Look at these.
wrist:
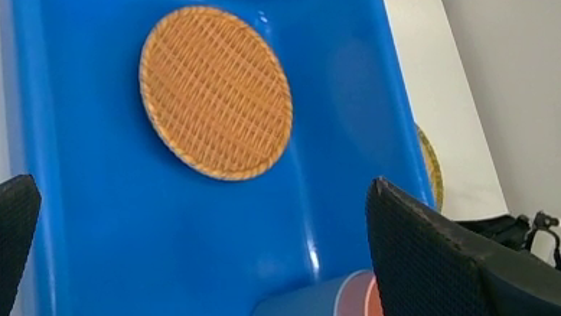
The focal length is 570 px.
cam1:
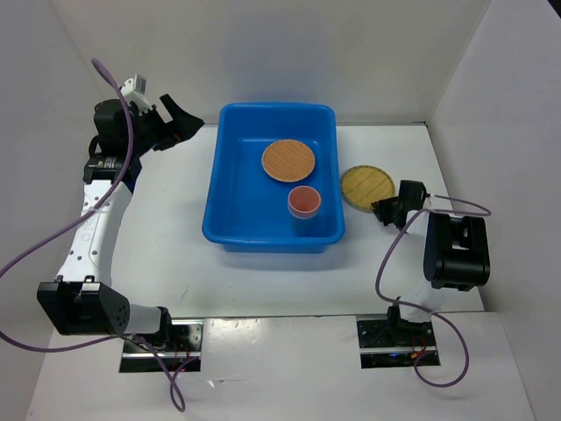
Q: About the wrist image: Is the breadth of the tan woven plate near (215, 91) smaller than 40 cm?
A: Yes
